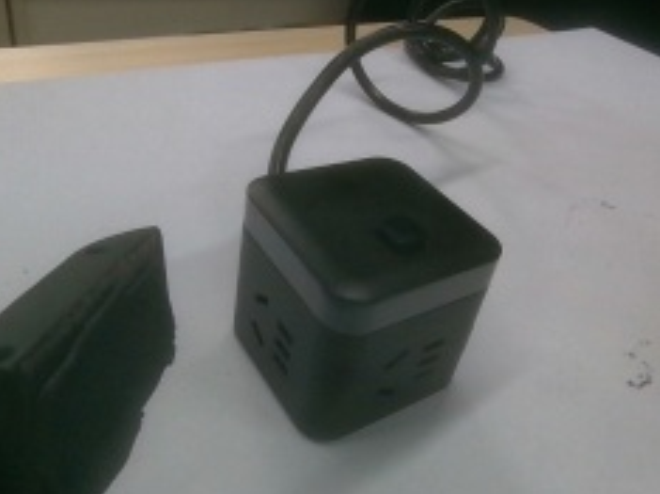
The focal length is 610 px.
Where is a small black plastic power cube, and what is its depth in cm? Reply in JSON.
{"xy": [365, 258], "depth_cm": 15.9}
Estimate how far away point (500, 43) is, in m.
0.535
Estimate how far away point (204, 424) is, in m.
0.176
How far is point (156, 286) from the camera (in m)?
0.081
